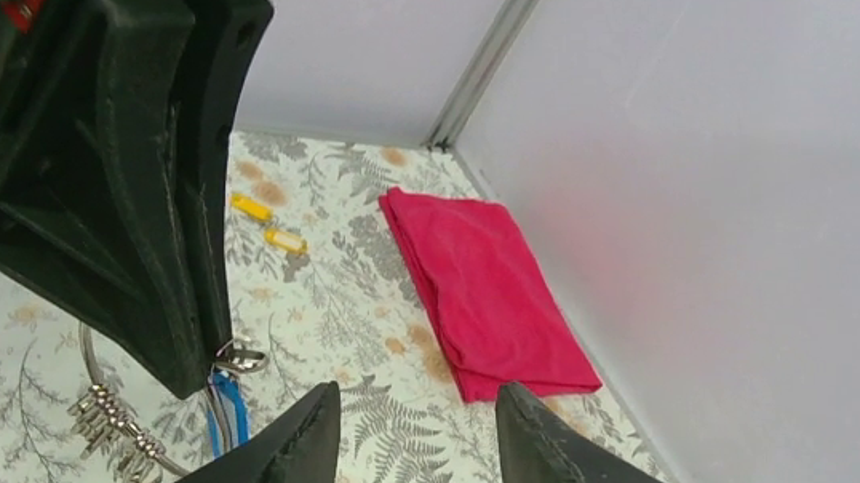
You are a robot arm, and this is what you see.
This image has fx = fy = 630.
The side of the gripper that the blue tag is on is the left.
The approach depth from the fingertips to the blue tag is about 1.4 inches.
